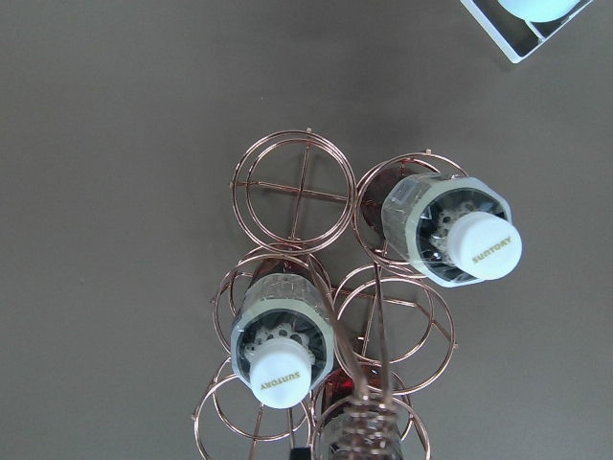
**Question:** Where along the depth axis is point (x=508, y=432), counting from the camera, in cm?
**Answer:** 43.8 cm

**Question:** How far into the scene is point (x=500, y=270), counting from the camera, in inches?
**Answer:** 8.4 in

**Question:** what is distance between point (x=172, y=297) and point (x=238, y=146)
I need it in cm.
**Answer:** 16.4 cm

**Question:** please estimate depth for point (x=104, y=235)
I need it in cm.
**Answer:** 44.2 cm

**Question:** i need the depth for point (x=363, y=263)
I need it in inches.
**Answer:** 17.0 in

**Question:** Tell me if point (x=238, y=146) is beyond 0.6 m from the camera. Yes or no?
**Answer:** no

